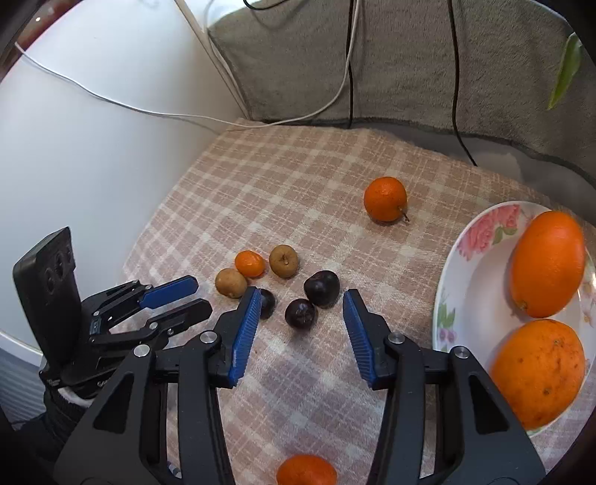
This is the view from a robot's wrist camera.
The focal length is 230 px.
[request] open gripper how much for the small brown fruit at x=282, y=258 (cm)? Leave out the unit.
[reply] 2.4
